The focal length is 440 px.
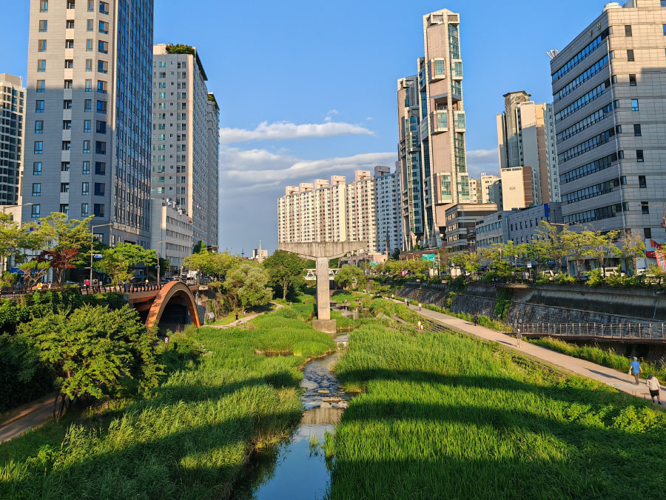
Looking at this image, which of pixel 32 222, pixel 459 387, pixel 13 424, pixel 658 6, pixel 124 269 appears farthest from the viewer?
pixel 658 6

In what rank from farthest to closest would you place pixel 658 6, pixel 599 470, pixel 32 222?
pixel 658 6 → pixel 32 222 → pixel 599 470

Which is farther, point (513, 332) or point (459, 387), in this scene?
point (513, 332)

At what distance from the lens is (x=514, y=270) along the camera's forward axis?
67.2 meters

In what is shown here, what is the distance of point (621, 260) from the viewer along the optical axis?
6198 centimetres

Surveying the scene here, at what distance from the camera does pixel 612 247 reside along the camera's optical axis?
5148 centimetres

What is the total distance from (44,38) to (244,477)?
82.5 meters

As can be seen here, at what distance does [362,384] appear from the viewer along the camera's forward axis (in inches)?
1325

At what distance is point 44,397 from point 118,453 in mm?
13217

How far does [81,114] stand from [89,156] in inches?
289

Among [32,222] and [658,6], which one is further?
[658,6]

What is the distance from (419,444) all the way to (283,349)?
93.6 ft

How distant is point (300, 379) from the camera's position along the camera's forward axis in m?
35.5

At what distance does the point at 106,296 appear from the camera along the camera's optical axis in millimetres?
37199

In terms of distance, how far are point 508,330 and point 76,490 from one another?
160 ft

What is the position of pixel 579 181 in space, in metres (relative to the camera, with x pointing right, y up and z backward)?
(41.46, 11.69, -79.08)

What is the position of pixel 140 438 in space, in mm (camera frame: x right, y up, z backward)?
(-8711, -8506, -19212)

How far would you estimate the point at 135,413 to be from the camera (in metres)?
22.4

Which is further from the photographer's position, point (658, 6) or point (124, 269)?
point (658, 6)

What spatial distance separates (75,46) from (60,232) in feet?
147

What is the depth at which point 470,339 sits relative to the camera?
43880 mm

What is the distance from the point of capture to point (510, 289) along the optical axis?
6536cm

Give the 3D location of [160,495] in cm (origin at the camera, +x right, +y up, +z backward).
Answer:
(-640, -908, -1587)
